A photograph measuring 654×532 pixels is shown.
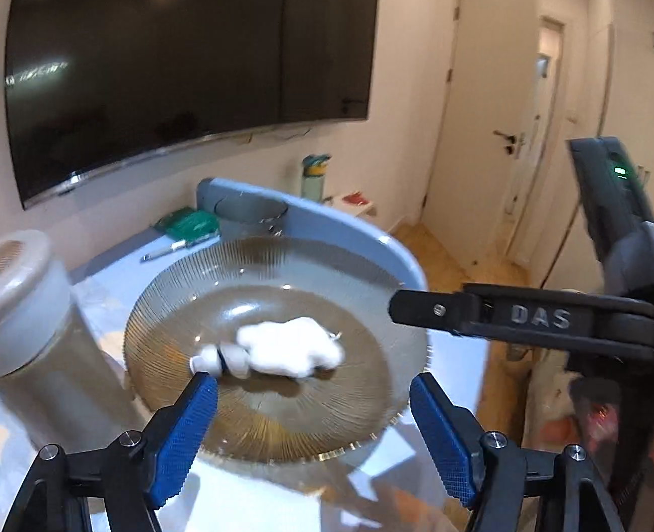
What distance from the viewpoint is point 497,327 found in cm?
10.6

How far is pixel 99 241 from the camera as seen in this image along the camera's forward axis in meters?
0.426

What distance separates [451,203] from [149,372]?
7.872ft

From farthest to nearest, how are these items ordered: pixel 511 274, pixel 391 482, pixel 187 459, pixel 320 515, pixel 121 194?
pixel 511 274, pixel 121 194, pixel 391 482, pixel 320 515, pixel 187 459

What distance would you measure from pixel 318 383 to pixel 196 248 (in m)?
0.312

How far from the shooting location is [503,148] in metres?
1.637

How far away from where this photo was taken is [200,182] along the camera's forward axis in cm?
54.3

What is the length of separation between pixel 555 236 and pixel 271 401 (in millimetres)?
2327

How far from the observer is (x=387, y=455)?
235 millimetres

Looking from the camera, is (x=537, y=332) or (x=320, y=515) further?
(x=320, y=515)

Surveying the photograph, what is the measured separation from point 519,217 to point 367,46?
2.225m

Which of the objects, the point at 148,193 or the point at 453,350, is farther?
the point at 148,193

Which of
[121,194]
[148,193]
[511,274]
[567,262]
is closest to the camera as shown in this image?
[121,194]

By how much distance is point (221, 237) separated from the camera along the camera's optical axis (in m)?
0.421

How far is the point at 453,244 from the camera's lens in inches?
90.89

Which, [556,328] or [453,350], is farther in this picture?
[453,350]

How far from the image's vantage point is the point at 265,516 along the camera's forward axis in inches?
5.30

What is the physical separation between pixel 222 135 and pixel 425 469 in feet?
1.771

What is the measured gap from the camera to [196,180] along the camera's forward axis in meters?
0.585

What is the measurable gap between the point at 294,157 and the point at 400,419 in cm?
78.4

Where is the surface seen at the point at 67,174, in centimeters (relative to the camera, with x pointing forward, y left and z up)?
(26.1, 30.4, 12.0)

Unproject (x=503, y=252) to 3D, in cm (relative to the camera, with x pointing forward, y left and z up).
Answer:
(256.0, -164.4, 16.0)

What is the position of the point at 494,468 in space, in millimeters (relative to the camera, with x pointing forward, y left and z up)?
(57, -44, -50)
